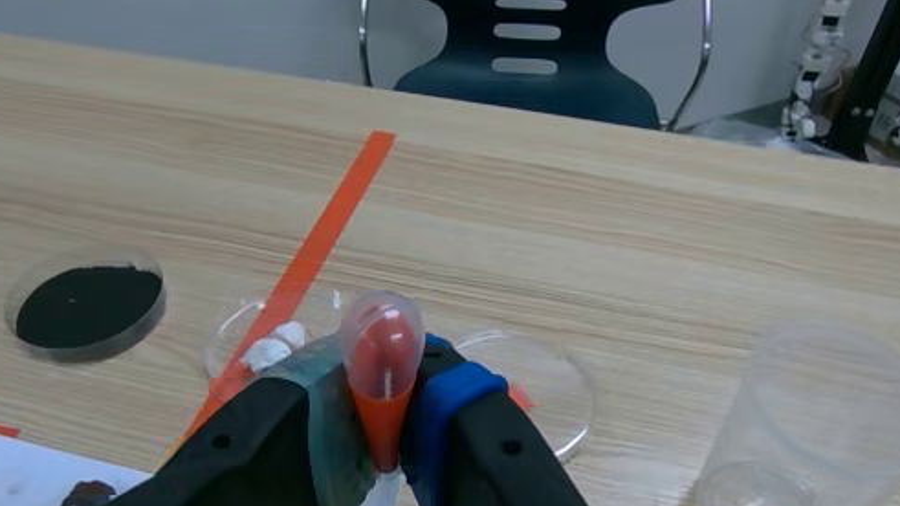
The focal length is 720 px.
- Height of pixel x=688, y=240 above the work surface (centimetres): 0.0
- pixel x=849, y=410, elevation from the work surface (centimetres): 7.7
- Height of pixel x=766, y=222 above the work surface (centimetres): 0.0
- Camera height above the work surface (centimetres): 31.0
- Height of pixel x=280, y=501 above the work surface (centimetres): 22.6
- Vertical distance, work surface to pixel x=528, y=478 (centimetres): 23.9
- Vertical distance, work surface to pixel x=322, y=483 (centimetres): 21.8
